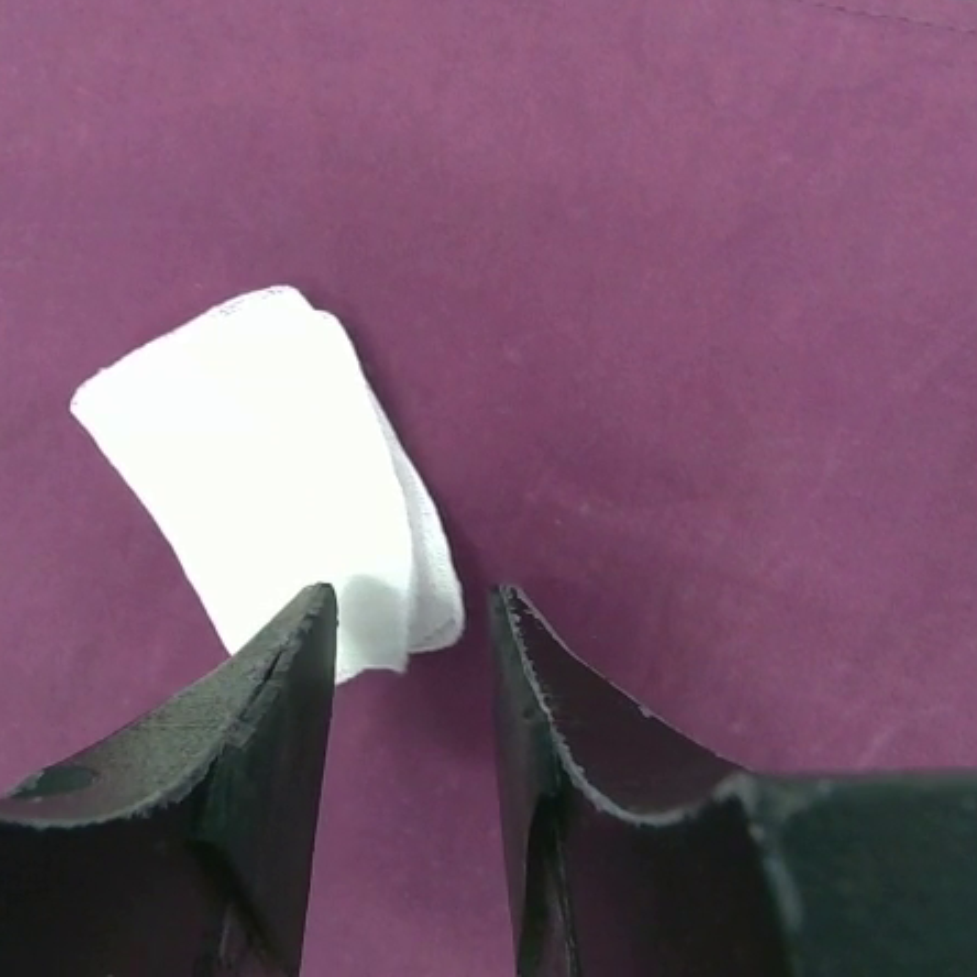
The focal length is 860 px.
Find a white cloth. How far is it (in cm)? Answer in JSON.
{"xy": [243, 425], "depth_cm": 16.2}
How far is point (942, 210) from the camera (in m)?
0.14
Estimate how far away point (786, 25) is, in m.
0.14
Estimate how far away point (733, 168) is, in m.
0.14
